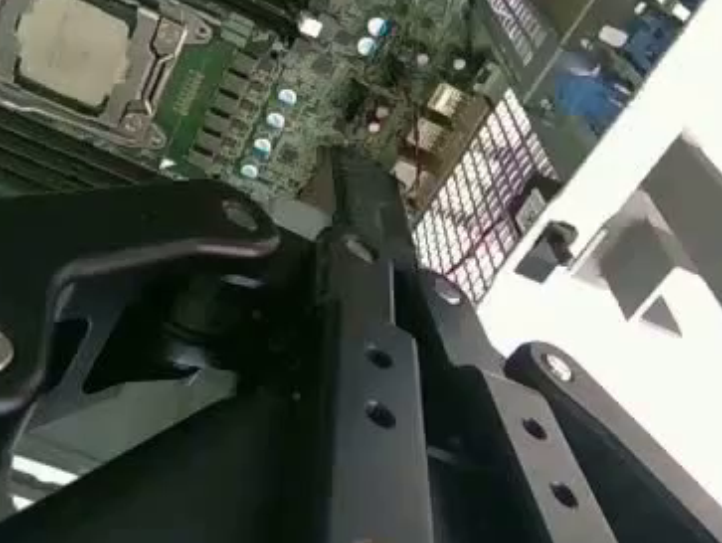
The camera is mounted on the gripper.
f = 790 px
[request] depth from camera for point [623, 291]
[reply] 15.9 inches
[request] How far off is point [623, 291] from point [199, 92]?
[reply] 9.0 inches
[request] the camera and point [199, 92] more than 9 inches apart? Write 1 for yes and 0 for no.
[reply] 1
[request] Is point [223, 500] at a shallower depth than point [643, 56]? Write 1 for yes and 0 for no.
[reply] 1
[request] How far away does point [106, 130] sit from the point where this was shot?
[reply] 13.8 inches
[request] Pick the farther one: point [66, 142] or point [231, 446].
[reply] point [66, 142]
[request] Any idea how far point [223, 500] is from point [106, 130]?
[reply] 12.0 inches
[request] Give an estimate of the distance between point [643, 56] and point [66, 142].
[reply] 10.0 inches
